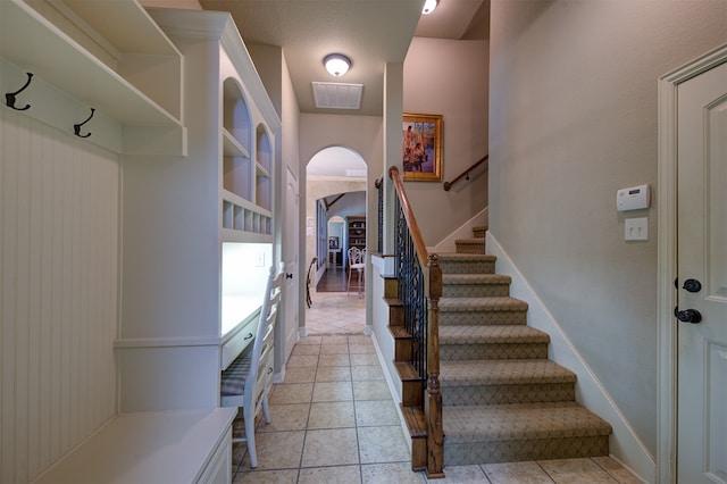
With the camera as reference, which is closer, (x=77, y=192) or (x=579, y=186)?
(x=77, y=192)

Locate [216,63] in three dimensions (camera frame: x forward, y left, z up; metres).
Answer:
(1.50, 0.77, 0.93)

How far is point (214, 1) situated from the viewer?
214cm

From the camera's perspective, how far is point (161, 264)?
1452 millimetres

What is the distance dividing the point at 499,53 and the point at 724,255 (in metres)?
2.51

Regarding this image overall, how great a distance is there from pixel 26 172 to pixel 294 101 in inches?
113

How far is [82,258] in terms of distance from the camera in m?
1.21

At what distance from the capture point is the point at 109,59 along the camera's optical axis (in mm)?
1336

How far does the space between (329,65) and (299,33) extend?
409 millimetres

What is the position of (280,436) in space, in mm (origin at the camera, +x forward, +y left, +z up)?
(1898, 554, -1292)

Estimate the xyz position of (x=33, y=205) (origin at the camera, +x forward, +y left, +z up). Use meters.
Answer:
(1.00, 1.16, 0.13)

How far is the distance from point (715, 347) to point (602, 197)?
89 cm

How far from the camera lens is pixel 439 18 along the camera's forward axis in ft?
12.2

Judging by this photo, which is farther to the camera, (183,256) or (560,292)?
(560,292)

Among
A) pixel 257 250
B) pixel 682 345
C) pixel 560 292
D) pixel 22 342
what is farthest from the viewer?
pixel 257 250

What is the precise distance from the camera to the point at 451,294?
2588mm

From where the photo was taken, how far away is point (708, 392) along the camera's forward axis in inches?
50.7

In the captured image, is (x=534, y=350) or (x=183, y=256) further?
(x=534, y=350)

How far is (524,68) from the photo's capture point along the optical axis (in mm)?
2482

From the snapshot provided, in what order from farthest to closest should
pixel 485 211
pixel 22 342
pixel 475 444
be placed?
pixel 485 211
pixel 475 444
pixel 22 342

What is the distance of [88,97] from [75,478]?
142 cm

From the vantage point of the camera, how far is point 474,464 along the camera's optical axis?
5.41 feet

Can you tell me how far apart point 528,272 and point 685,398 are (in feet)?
3.90
